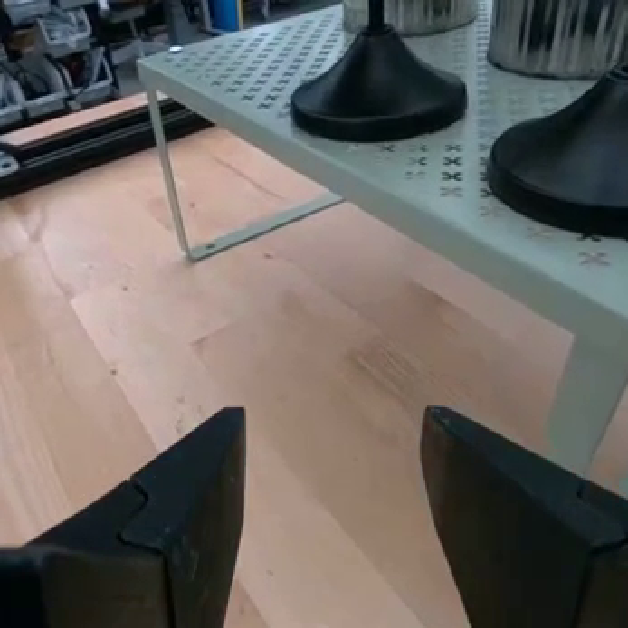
Moving forward 3 centimeters along where it's aimed, does the hand stay short of the black candle stick holder seen at (619, 169)?

yep

Is the black candle stick holder seen at (619, 169) left or right of the gripper, and by how much (cm)?

7.3 centimeters right

